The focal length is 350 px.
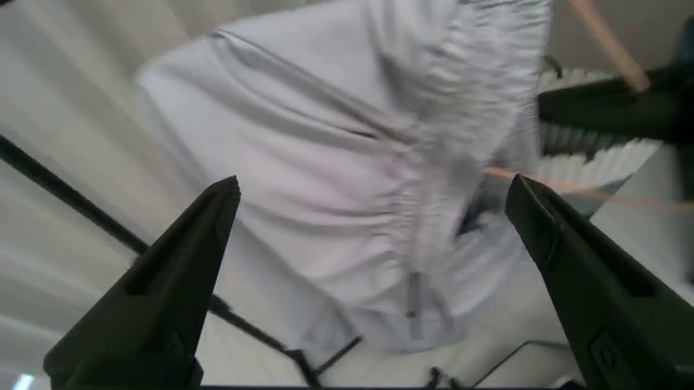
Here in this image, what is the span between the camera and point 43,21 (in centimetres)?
85.4

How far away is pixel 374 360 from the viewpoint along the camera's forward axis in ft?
3.624

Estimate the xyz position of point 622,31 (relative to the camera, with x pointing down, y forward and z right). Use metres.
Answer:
(-0.612, 1.274, 1.020)

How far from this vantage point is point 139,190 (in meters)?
1.265

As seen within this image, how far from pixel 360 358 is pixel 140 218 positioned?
0.972 m

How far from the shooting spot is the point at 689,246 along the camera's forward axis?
106.3 cm

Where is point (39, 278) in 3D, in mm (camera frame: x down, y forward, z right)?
(289, 1231, -1089)

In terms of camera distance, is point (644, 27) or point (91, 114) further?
point (644, 27)

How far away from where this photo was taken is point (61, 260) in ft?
4.025

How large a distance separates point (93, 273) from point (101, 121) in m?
0.632

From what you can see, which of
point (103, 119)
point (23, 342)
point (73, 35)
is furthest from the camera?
point (23, 342)

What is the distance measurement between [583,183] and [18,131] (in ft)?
5.012

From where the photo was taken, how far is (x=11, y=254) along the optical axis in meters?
1.119

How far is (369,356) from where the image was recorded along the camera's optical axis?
1113mm

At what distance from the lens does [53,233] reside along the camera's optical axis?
1143 mm

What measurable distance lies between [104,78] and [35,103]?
0.598ft

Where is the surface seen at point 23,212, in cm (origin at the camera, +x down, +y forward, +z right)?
(4.5, 105.4, -98.2)

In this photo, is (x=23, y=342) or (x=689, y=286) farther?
(x=23, y=342)

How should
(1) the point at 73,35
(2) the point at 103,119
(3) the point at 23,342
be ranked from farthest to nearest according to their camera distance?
(3) the point at 23,342 → (2) the point at 103,119 → (1) the point at 73,35

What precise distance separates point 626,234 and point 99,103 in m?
1.688

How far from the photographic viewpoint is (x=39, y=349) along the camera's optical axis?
130.2cm

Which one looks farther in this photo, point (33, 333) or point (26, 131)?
point (33, 333)

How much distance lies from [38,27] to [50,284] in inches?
35.68
